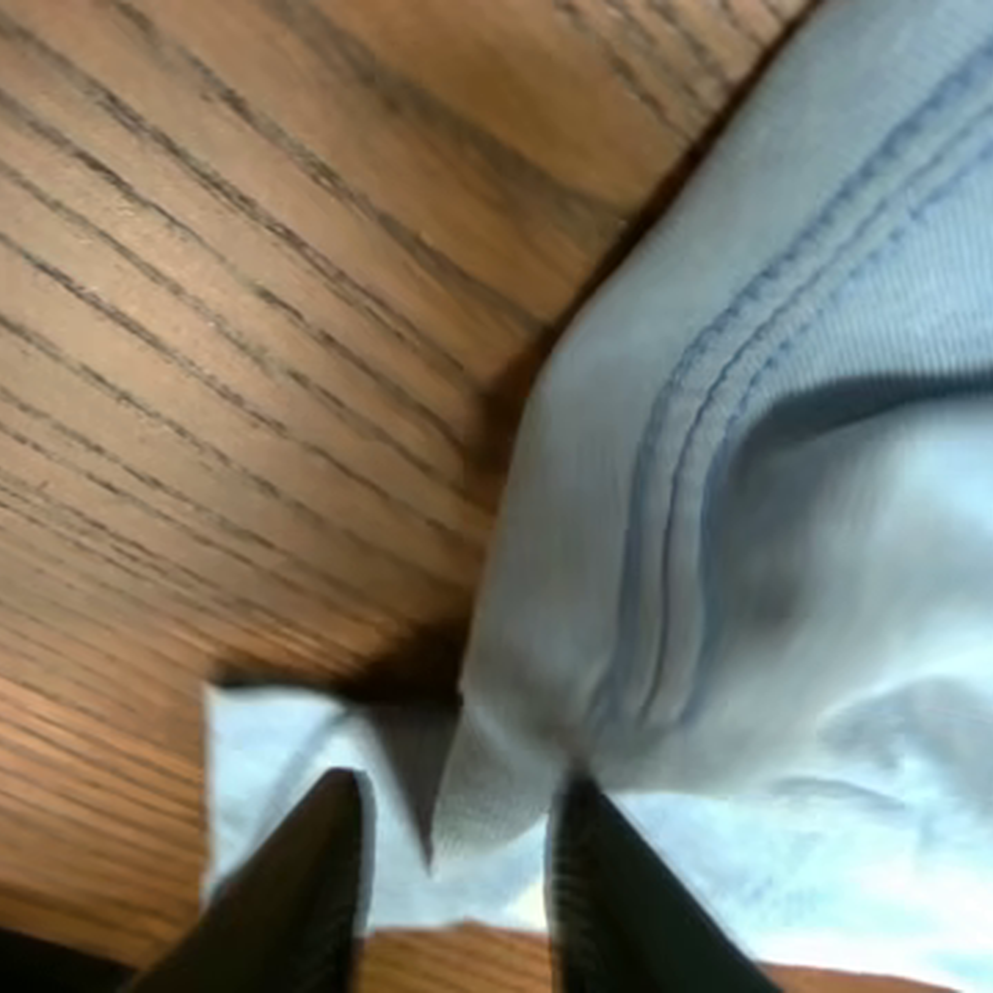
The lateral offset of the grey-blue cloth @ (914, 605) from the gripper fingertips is 0.060 metres to the right.
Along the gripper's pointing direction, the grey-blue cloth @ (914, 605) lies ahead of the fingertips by 0.029 metres.
